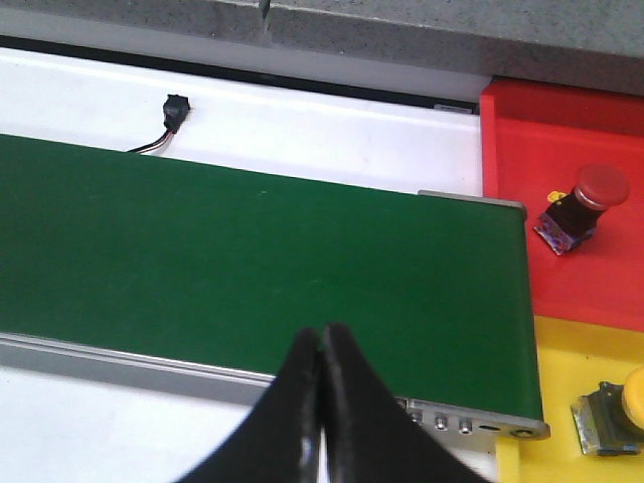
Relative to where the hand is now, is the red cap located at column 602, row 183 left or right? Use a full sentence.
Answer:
Relative to the gripper, the red cap located at column 602, row 183 is on the right.
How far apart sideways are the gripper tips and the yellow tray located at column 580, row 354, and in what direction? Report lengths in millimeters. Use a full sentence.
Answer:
To line the gripper up with the yellow tray located at column 580, row 354, it needs to move 191 mm to the right.
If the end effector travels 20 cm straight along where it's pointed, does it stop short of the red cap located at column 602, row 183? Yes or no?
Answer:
Yes.
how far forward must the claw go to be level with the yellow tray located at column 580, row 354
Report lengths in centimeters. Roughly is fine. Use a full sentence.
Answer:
In the gripper's forward direction, the gap from the tips to the yellow tray located at column 580, row 354 measures 21 cm.
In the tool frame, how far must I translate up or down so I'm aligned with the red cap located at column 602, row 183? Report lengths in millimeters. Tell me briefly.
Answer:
Move the gripper 23 mm down.
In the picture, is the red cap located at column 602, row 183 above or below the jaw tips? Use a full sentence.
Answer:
The red cap located at column 602, row 183 appears above the jaw tips in the picture.
